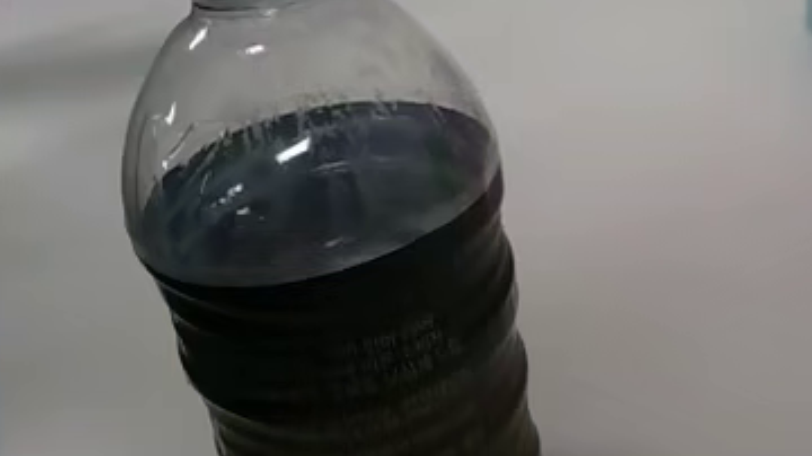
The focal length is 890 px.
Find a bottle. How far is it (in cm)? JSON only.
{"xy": [321, 220], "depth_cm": 13.7}
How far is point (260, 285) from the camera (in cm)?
13.8
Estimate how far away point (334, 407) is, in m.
0.15
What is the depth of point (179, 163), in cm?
14.0
